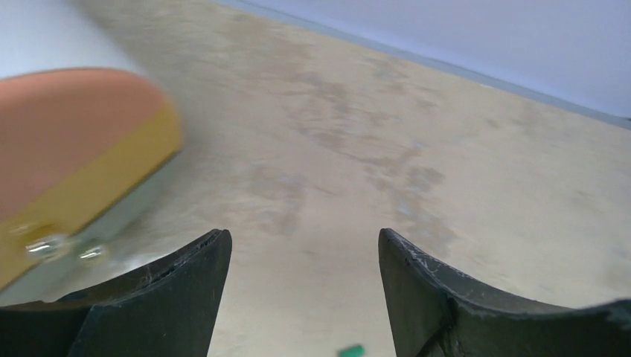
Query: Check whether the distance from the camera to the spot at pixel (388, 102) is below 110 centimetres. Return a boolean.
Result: True
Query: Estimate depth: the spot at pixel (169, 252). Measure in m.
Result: 0.339 metres.
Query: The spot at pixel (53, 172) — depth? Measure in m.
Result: 0.166 metres.
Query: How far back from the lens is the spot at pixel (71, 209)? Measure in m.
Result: 0.207 metres.
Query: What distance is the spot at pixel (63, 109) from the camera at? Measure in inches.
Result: 5.6 inches.
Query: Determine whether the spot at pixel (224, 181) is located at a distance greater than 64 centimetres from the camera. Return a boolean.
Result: False
